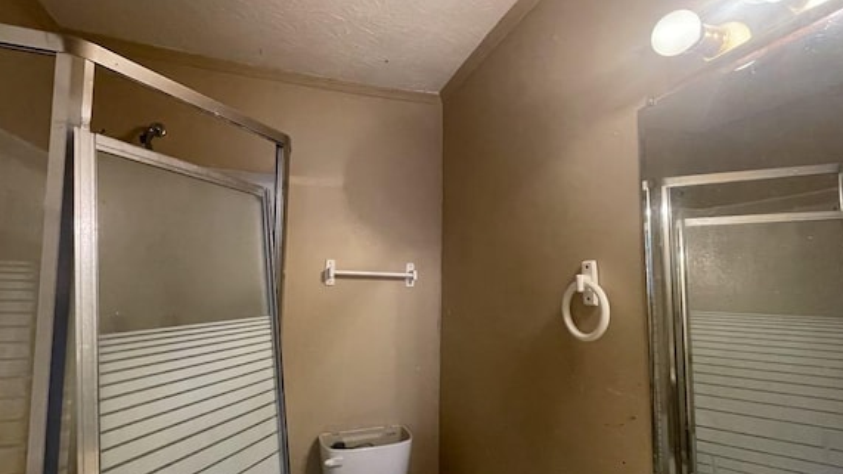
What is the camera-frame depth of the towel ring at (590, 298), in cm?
111.9
